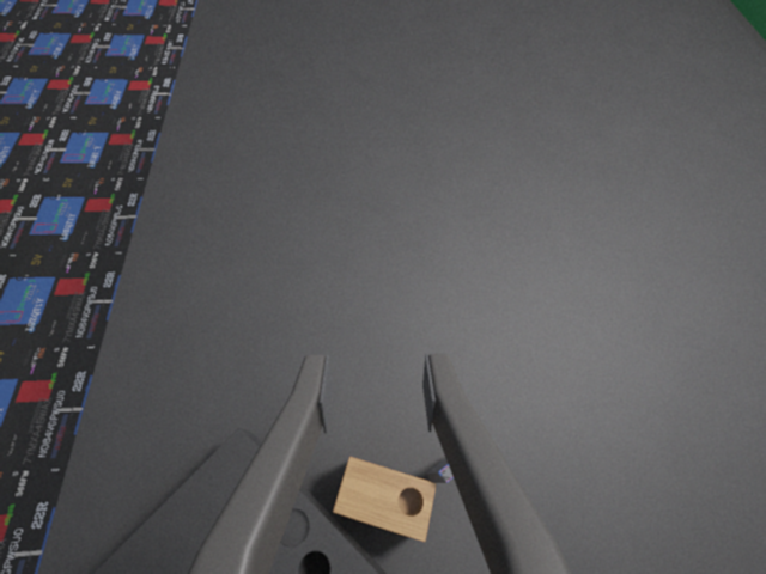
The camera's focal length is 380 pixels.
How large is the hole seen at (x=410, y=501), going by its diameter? 21mm
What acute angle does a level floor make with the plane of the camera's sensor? 27 deg
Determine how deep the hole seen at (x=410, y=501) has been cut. 20mm
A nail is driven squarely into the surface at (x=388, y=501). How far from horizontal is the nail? 90 deg
